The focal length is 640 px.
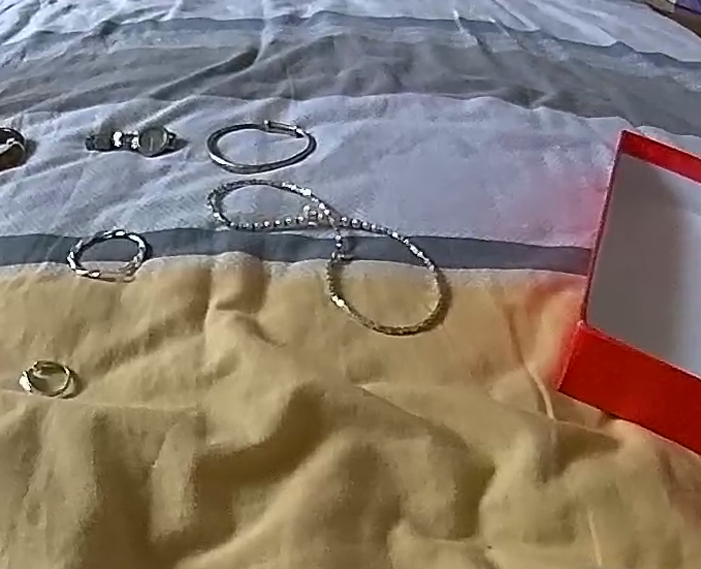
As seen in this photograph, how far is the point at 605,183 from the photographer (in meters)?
0.394

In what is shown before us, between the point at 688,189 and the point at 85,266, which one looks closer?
the point at 85,266

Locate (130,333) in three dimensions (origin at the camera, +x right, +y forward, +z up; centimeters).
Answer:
(-9.4, 26.2, -1.9)

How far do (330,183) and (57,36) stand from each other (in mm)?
460

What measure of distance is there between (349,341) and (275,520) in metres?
0.091

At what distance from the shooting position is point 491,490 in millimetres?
215

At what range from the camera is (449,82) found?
0.506m

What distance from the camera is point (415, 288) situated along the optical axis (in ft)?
0.984

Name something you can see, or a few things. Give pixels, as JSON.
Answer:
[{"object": "chain", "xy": [387, 296]}, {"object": "small ring", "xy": [49, 379]}]

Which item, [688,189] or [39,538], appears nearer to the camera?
[39,538]

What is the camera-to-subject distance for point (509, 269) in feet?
1.041

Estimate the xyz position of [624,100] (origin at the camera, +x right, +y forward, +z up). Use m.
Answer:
(0.252, 0.528, 0.175)

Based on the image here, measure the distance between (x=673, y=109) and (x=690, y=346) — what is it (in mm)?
341

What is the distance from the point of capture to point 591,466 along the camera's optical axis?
0.719 ft

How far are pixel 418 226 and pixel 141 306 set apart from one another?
0.150 m

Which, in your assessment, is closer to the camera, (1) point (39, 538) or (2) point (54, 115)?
(1) point (39, 538)

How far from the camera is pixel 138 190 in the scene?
0.358m

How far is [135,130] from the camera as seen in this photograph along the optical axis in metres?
0.424
